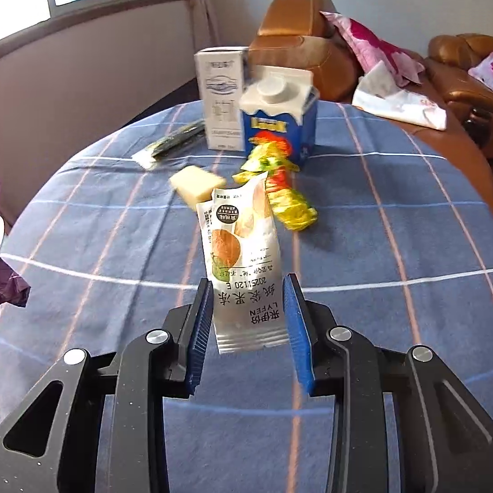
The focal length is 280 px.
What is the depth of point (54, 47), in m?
0.978
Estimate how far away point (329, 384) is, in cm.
6.2
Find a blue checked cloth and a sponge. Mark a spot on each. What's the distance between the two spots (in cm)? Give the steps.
Blue checked cloth: pixel (407, 255), depth ≈ 21.3 cm
Sponge: pixel (194, 184), depth ≈ 25.8 cm
Difference across the image ≈ 20.0 cm
Depth difference = 25.8 − 21.3 = 4.5 cm
Total distance = √(difference across the image² + depth difference²) = √(20.0² + 4.5²) = 20.5 cm
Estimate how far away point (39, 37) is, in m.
0.869
